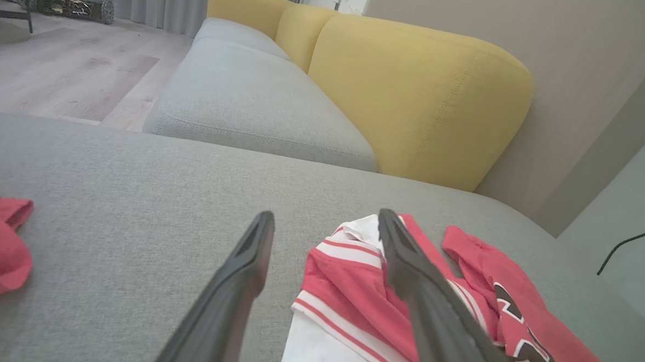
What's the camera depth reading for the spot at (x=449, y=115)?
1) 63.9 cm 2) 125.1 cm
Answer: 1)
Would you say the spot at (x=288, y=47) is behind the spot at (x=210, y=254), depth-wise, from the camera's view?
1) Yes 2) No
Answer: 1)
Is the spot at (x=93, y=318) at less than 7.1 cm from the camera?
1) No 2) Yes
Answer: 1)
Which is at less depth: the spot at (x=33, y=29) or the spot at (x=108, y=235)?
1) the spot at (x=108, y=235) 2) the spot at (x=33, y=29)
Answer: 1)
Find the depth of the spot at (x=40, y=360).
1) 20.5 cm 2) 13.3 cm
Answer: 2)
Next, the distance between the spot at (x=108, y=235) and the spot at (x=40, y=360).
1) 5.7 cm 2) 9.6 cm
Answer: 2)
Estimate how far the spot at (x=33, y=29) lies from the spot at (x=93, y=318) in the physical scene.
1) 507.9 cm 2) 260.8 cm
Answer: 2)
